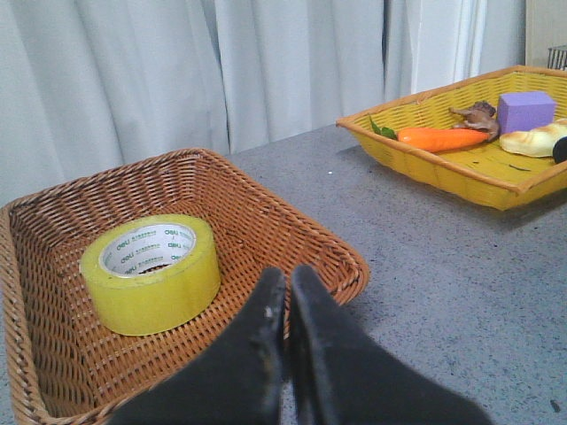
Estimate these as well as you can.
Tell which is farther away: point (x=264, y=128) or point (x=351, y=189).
Point (x=264, y=128)

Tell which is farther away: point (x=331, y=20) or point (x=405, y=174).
Point (x=331, y=20)

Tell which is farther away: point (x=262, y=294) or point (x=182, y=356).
Point (x=182, y=356)

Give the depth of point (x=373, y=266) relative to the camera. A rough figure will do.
43 cm

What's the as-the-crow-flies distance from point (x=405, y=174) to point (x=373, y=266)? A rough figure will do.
21 cm

